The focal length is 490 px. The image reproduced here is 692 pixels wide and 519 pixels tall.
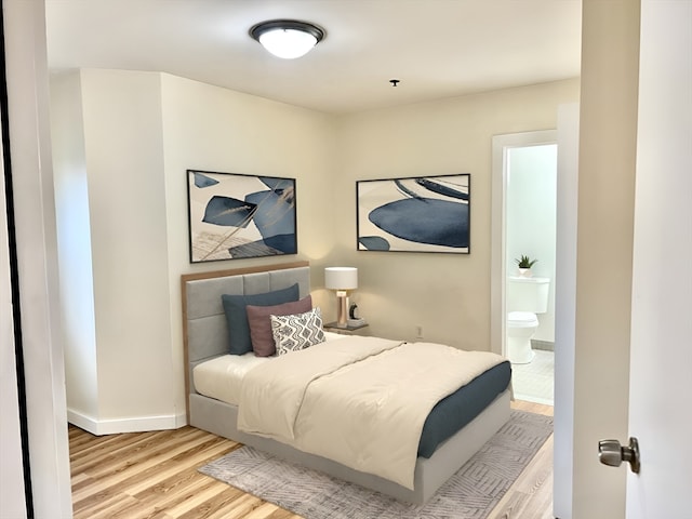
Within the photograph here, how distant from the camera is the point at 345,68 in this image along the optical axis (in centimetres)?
349

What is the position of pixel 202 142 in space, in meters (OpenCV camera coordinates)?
(-1.12, -0.91, 3.82)

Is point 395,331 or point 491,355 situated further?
point 395,331

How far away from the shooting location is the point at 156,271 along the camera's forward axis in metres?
3.60

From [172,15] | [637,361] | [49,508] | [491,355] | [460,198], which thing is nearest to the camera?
[49,508]

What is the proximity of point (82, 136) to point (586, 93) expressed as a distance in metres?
3.16

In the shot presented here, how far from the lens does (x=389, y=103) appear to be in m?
4.60

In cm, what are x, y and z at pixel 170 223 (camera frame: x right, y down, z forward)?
(-129, -27, 361)

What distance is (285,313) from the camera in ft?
12.9

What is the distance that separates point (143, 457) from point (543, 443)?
267 centimetres

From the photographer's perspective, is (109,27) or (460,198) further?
(460,198)

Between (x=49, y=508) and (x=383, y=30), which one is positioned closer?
(x=49, y=508)

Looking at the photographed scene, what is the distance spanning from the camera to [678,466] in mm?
664

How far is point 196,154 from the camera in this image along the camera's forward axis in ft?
12.4

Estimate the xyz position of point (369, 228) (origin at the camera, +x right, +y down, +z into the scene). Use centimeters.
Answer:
(24, -32, 502)

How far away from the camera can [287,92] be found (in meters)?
4.13

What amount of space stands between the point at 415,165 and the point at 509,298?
2.06m

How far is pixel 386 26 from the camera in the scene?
271cm

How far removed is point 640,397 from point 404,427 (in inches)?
68.7

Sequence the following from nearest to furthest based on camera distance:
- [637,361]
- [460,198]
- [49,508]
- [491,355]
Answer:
1. [49,508]
2. [637,361]
3. [491,355]
4. [460,198]

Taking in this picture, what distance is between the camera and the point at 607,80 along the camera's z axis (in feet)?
5.47

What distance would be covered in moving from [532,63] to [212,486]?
11.4 feet

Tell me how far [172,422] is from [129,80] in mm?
2495
